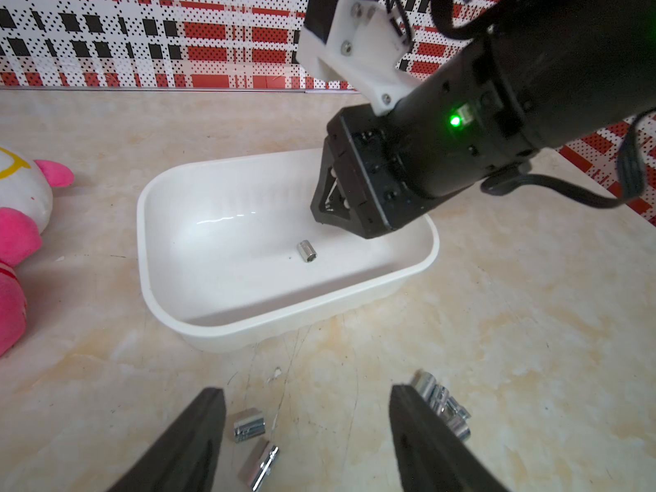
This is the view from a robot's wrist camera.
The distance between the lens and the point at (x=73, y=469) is 6.3 in.
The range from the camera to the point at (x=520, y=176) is 5.4 in.
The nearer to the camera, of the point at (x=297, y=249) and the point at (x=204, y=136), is the point at (x=297, y=249).
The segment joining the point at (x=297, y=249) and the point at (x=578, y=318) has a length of 12.4 in.
